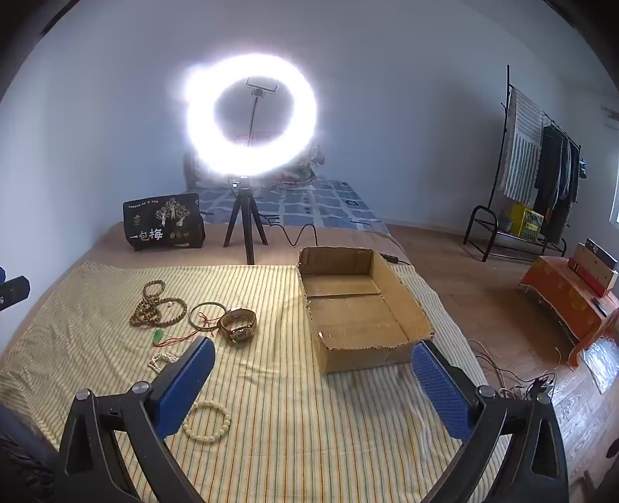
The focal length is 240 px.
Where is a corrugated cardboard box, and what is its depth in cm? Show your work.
Position in the image: (368, 320)
Edges: (310, 314), (411, 293)
Span in the image = √((411 − 310)² + (314 − 293)²) = 103 px
Physical span ≈ 18.0 cm
Distance from the camera = focal length × physical span / span in the image = 240 × 18.0 / 103 = 41.9 cm
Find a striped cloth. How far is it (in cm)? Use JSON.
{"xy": [362, 435], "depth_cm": 22.8}
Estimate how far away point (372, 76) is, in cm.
131.3
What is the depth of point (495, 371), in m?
0.652
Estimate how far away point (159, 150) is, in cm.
85.5
